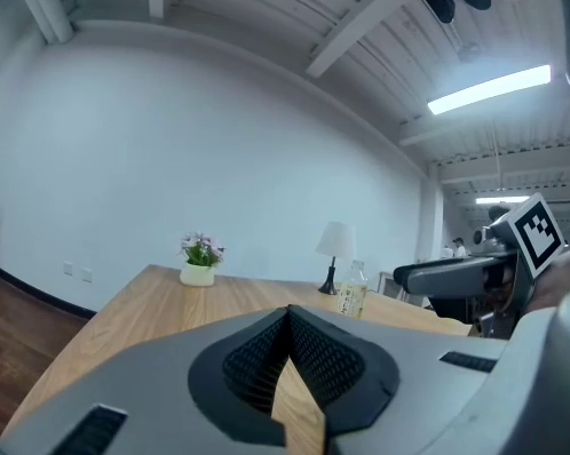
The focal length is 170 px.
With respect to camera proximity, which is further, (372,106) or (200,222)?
(372,106)

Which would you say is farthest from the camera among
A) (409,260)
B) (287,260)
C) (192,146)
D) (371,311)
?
(409,260)

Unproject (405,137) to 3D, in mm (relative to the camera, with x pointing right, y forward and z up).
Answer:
(1421, 1610, 1043)

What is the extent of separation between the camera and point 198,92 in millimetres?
976

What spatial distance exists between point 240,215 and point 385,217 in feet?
5.056

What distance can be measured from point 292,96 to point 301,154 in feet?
1.756

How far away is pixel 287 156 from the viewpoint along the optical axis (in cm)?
125.3

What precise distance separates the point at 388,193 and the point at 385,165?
1.101 ft

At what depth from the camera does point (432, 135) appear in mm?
1394

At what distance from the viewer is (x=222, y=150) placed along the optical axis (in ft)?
3.549

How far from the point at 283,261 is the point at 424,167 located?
2.589 meters

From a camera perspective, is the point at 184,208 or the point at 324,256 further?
the point at 324,256

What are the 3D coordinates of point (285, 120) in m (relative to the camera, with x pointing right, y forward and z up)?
(0.000, 1.221, 0.849)

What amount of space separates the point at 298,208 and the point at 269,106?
2.758ft

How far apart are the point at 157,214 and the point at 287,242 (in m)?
0.920

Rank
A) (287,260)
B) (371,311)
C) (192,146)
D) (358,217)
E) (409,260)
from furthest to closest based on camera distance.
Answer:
(409,260), (358,217), (287,260), (192,146), (371,311)

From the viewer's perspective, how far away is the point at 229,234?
3.748 feet

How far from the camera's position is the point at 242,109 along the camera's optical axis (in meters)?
1.089

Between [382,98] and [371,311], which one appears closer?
[371,311]

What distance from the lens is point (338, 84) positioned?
1280 millimetres

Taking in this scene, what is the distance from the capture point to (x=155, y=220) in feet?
3.120

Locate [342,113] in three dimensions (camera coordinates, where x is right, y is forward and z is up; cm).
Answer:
(57.0, 144.7, 112.6)

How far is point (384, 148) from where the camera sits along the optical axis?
5.630ft
